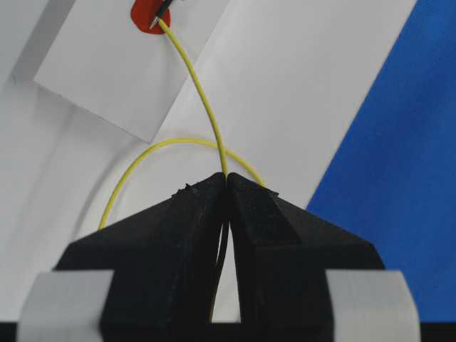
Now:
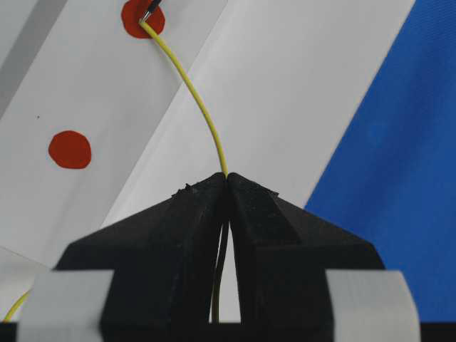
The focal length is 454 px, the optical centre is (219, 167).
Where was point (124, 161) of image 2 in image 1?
[201, 29]
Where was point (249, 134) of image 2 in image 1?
[312, 20]
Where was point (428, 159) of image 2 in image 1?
out of view
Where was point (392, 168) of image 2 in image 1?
[449, 64]
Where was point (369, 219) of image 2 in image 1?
[426, 114]
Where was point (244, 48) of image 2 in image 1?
out of view
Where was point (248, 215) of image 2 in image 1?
on the gripper
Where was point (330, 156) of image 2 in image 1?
[390, 47]
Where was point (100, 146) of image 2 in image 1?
[178, 13]
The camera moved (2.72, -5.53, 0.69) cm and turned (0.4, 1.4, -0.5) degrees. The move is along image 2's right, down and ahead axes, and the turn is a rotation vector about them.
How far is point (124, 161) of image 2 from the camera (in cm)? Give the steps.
Same point in image 1: (201, 29)
Lens distortion: small
Without the rotation = (201, 29) rotated by (-0.4, -1.4, 0.5) degrees = (191, 32)
Shift in y = 32 - 161 = -129 px
Pixels from centre = 32 - 167 = -135 px
Depth = (focal length · move down - pixels from centre · move ahead) / shift = (454 · (-5.53) - (-135) · 0.69) / (-129) = (-2510.62 - (-93.15)) / (-129) = -2417.47 / (-129) = 18.7 cm
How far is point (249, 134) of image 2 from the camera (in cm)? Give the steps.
Same point in image 1: (312, 20)
Lens distortion: small
Without the rotation = (312, 20) rotated by (-0.4, -1.4, 0.5) degrees = (302, 25)
Shift in y = 25 - 134 = -109 px
Pixels from centre = 25 - 167 = -142 px
Depth = (focal length · move down - pixels from centre · move ahead) / shift = (454 · (-5.53) - (-142) · 0.69) / (-109) = (-2510.62 - (-97.98)) / (-109) = -2412.64 / (-109) = 22.1 cm
